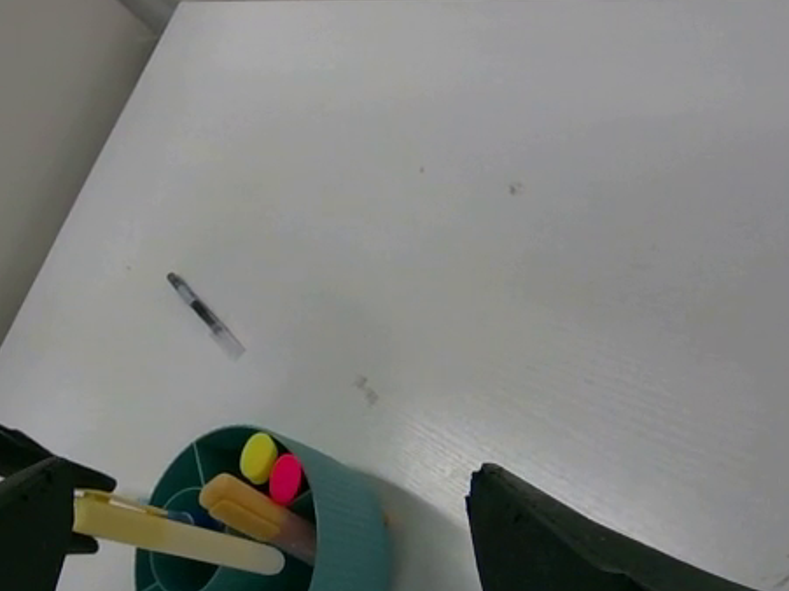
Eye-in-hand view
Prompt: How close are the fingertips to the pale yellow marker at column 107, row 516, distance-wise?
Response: Approx. 5.9 in.

